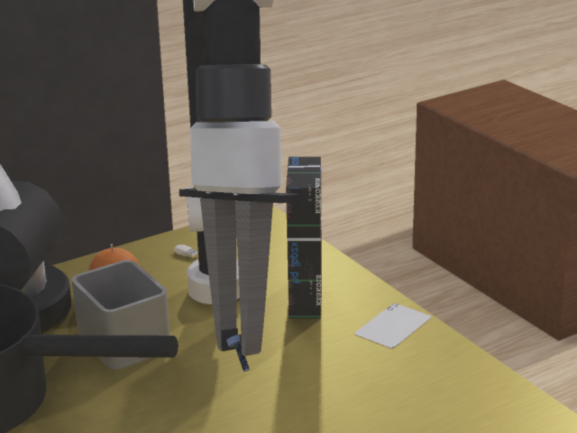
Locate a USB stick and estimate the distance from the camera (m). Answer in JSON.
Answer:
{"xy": [186, 251], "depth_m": 1.564}

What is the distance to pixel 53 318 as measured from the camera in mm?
1412

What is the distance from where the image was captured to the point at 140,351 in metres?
1.166

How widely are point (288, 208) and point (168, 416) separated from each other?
274 millimetres

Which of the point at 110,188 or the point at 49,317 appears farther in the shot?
the point at 110,188

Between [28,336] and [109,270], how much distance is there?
19.1cm

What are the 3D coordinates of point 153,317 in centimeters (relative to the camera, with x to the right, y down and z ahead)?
(-15.1, 11.4, 133.6)

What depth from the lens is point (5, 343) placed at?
4.429 feet

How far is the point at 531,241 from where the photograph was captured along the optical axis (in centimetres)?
263.6

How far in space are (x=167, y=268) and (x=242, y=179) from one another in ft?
2.212

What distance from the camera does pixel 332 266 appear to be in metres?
1.537

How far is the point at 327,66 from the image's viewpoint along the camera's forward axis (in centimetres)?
430.1

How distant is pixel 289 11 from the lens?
4.912 metres

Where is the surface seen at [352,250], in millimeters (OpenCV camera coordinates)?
(162, 86, 3049)

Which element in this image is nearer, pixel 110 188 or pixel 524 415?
pixel 524 415

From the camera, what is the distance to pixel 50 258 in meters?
1.953

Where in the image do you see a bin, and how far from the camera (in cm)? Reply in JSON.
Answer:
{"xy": [115, 293], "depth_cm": 141.3}

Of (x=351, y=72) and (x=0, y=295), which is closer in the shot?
(x=0, y=295)

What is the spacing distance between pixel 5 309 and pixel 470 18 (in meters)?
3.713
